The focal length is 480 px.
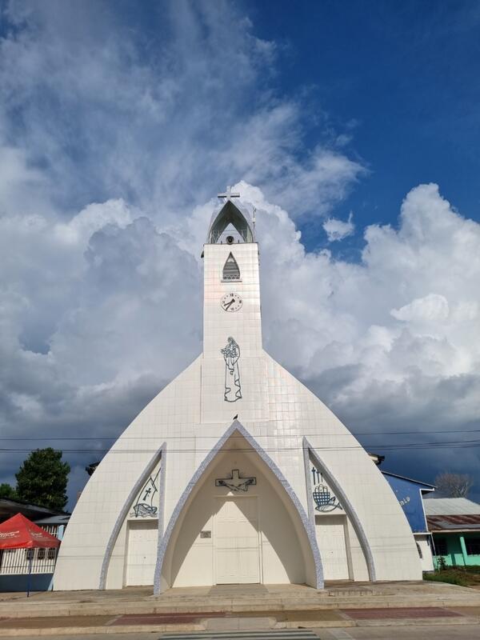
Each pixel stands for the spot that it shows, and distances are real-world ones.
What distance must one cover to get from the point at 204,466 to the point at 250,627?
24.6 ft

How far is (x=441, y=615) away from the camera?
431 inches

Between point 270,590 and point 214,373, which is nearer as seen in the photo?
point 270,590

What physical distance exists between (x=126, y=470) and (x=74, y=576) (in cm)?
381

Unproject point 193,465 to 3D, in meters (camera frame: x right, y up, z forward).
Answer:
(-1.69, -5.26, 17.50)

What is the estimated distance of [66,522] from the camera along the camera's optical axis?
65.9 ft

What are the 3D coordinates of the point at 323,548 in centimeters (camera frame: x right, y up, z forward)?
(303, -829, 1755)

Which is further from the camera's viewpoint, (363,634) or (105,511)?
(105,511)

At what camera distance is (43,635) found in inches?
396

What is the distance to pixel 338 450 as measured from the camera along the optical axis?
18.1m

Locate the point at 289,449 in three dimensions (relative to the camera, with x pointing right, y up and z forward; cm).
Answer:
(181, -476, 1780)

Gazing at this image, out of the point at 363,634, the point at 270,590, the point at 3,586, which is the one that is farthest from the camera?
the point at 3,586

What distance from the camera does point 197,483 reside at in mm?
17312

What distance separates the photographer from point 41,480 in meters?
35.2

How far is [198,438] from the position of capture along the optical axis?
700 inches

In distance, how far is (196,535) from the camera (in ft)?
59.8

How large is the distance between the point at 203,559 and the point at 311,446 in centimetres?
581

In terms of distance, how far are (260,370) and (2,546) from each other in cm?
1055

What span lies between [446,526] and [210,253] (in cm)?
1828

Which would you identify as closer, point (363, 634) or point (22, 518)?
point (363, 634)

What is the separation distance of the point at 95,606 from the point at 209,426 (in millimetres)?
6890

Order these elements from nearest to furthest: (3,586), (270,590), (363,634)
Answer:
1. (363,634)
2. (270,590)
3. (3,586)

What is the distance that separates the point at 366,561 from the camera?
17.0 m
